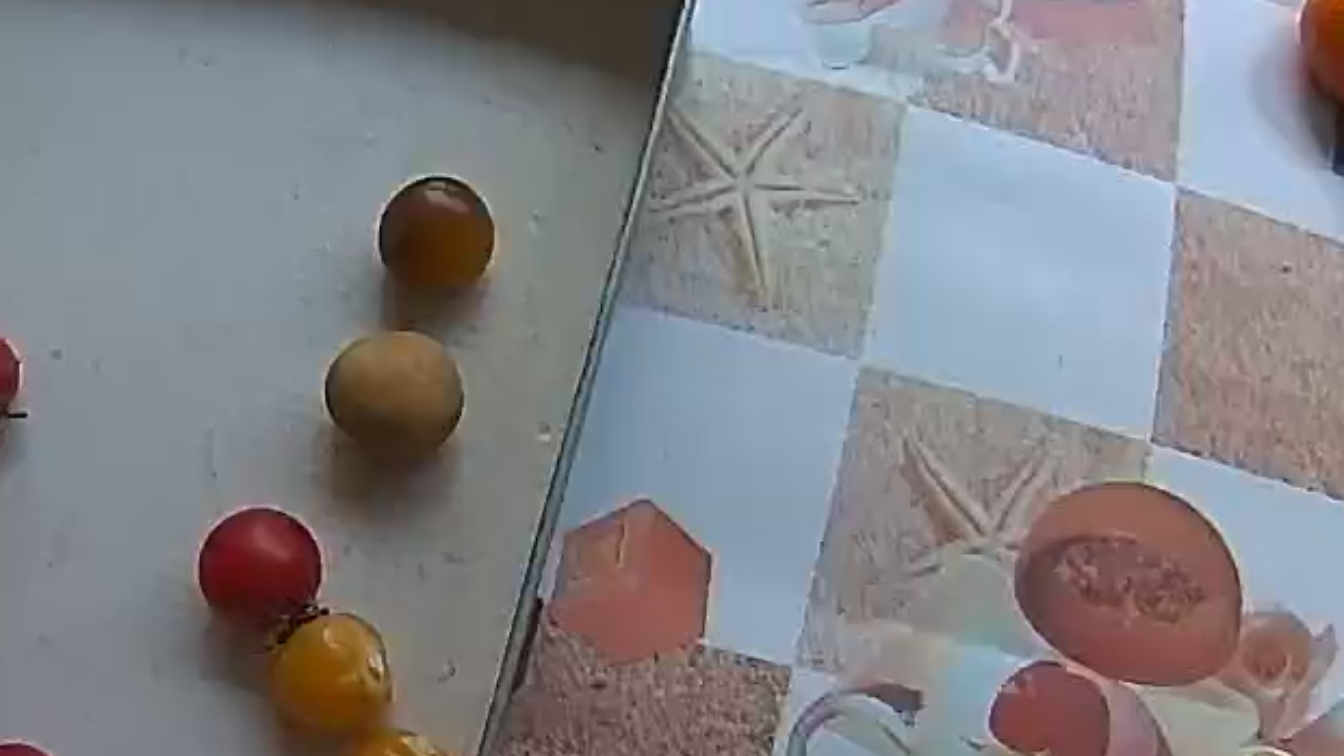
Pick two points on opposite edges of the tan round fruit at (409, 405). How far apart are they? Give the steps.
True size ≈ 2.6 cm
Endpoints: (348, 344), (445, 441)
Size in the image = √((445 − 348)² + (441 − 344)²) = 137 px
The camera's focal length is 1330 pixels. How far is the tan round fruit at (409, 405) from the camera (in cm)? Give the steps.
Depth = focal length × true size ÷ size in the image = 1330 × 2.6 ÷ 137 = 25.2 cm
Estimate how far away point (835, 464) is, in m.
0.264
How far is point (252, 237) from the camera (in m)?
0.272
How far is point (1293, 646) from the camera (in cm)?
25.4
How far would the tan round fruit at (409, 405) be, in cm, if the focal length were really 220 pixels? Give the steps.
Depth = focal length × true size ÷ size in the image = 220 × 2.6 ÷ 137 = 4.2 cm
